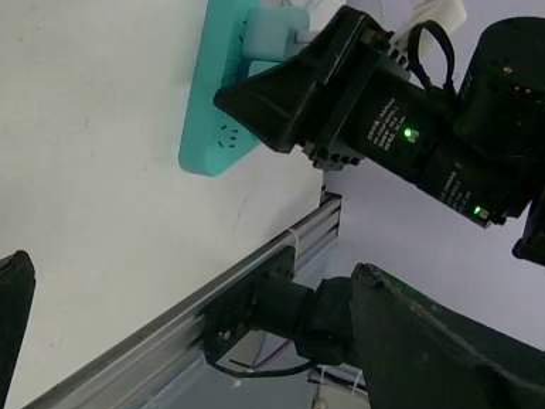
**Question:** Judge whether the spot at <68, 16> lies more than 20 centimetres away from the camera.
**Answer:** yes

**Question:** Which one is more in the foreground, the spot at <295, 378> or the spot at <330, 60>?
**Answer:** the spot at <330, 60>

**Question:** How far into the scene is the spot at <363, 147>, counting from the camera? Answer in cm. Round it. Say it as you would aloud.
**Answer:** thirty-eight centimetres

**Question:** How far away from the viewer does the spot at <174, 54> sit? Answer in cm. Round it. Say it as you would aloud.
**Answer:** forty-one centimetres

**Question:** In terms of distance from the camera, does the spot at <401, 266> exceed the spot at <225, 174>?
**Answer:** yes

**Question:** From the spot at <363, 147>, how far is the spot at <174, 54>? Answer in cm. Round it. Say it as you would aloud.
**Answer:** sixteen centimetres

